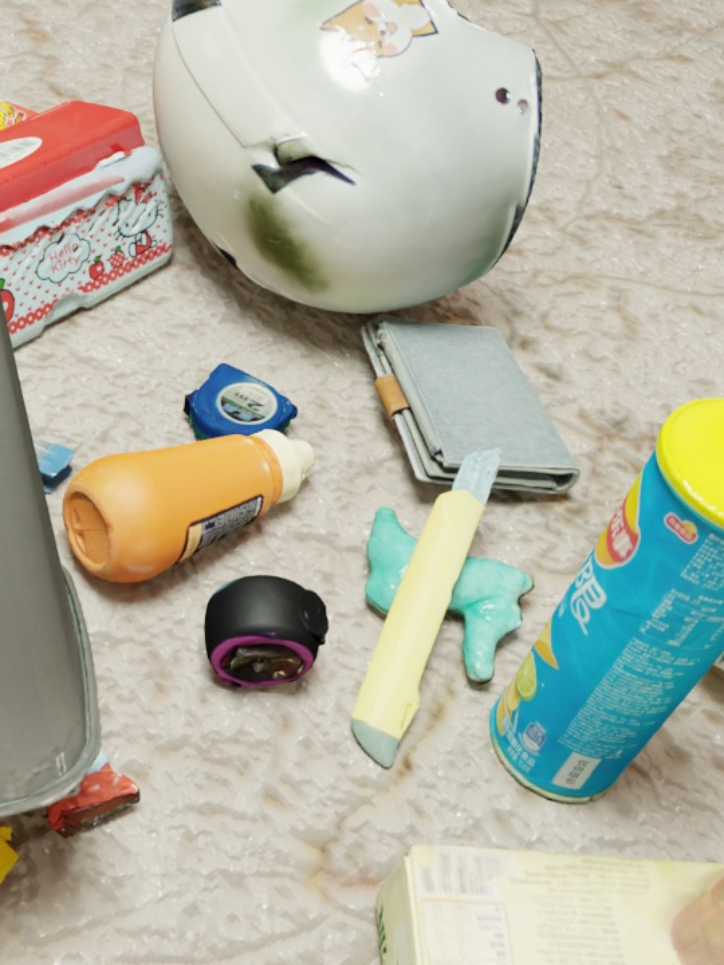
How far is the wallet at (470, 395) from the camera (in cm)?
73.9
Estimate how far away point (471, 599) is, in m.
0.634
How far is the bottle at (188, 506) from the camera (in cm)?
65.2
